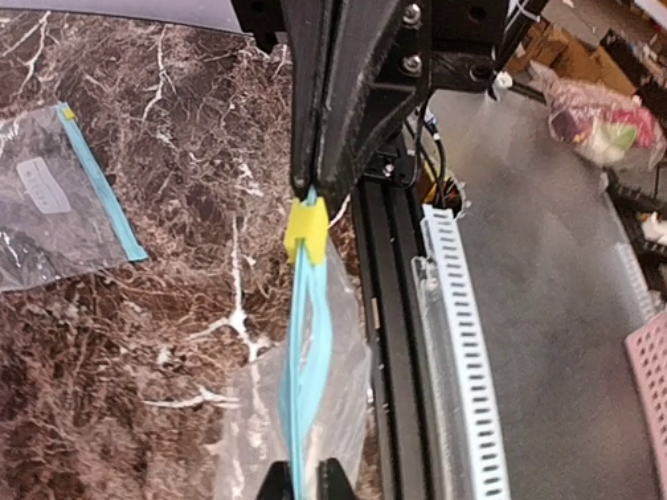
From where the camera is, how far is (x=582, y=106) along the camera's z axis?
0.626m

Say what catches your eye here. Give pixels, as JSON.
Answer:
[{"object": "zipper", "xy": [305, 369]}]

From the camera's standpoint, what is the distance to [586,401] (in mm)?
435

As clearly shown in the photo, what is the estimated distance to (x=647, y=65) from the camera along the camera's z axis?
2.579 metres

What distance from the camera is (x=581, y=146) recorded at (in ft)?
2.217

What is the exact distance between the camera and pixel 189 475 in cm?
27.9

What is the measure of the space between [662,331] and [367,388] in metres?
0.390

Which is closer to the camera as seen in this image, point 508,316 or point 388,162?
point 508,316

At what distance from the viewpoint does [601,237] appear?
0.614 metres

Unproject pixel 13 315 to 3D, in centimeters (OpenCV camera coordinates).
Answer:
(-24.3, 5.2, 28.5)

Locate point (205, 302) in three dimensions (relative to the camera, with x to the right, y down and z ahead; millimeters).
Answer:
(-102, 42, 354)

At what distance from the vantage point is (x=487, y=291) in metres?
0.466

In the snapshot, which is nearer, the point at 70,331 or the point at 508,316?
the point at 70,331

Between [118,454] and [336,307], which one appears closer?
[118,454]

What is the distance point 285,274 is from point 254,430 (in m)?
0.138

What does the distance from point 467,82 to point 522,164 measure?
0.524 m

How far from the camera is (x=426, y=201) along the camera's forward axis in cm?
50.8

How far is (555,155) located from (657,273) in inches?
10.54
